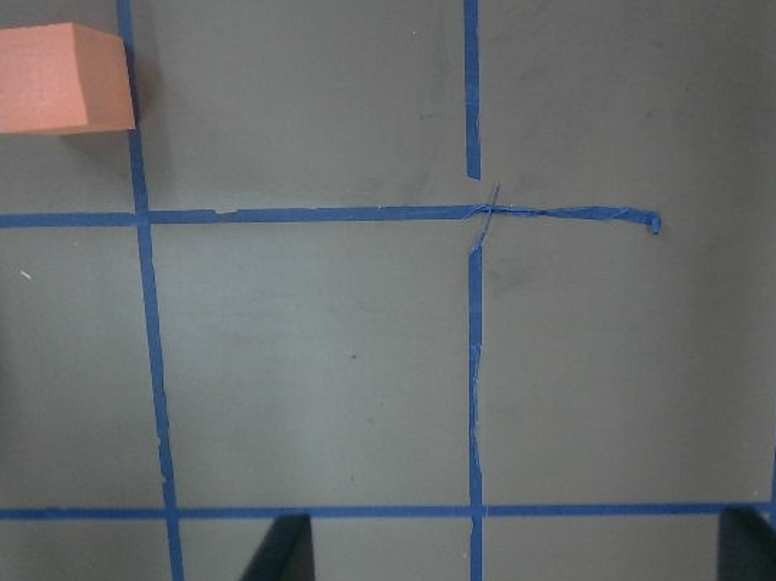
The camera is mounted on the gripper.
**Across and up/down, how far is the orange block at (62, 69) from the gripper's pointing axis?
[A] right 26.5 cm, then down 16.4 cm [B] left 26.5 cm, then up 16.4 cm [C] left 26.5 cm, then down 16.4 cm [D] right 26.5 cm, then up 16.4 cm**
B

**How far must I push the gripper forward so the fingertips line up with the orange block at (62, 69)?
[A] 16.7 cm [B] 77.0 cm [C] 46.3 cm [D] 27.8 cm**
D

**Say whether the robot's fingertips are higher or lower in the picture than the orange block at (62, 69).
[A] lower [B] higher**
A

